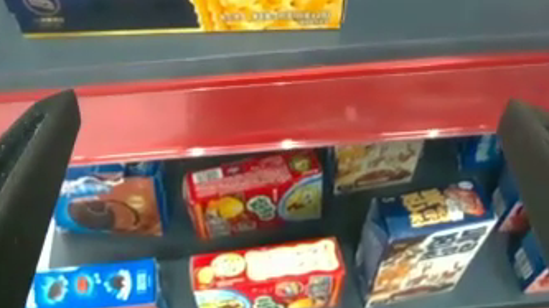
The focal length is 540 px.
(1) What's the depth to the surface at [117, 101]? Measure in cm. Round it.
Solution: 26 centimetres or so.
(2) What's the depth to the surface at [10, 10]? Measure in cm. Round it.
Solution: 25 centimetres or so.
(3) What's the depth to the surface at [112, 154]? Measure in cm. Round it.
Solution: 27 centimetres or so.
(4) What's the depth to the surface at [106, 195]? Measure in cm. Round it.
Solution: 60 centimetres or so.
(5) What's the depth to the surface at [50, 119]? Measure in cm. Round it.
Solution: 11 centimetres or so.
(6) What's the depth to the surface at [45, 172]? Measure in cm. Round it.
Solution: 10 centimetres or so.
